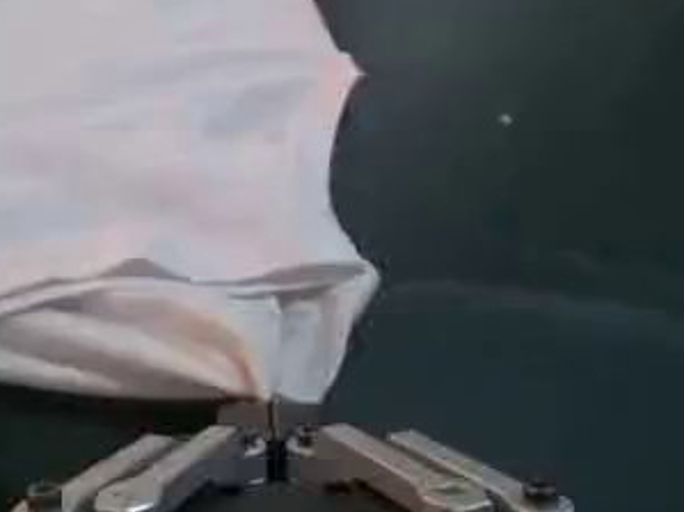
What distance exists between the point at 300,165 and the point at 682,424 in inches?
6.78

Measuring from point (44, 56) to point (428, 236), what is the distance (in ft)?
0.67

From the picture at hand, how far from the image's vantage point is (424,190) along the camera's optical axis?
1.158 ft

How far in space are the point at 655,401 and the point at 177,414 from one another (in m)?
0.17

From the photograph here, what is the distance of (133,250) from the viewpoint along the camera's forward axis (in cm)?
25.8

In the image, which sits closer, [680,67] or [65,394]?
[65,394]

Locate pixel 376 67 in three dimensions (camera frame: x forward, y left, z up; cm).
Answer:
(43.3, -1.8, 10.7)

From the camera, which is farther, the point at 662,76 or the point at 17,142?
the point at 662,76

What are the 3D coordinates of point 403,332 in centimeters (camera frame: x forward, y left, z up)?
(28.3, -2.1, -2.8)

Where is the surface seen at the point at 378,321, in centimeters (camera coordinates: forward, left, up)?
(28.5, -1.2, -2.4)

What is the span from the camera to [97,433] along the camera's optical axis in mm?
222

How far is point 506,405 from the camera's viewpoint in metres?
0.27

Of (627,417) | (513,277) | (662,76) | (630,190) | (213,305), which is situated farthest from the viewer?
(662,76)

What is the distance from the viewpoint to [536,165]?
39.1cm

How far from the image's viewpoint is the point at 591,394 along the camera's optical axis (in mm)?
284

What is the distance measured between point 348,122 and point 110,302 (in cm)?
19.0

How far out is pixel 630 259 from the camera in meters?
0.35

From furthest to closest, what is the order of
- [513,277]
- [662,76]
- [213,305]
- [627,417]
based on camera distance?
[662,76], [513,277], [627,417], [213,305]

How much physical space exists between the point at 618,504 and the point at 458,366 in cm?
6.4

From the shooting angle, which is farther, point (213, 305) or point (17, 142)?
point (17, 142)

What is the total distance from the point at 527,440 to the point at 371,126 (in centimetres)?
18.1

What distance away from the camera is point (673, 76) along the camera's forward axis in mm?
509

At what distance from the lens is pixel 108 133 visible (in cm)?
31.5
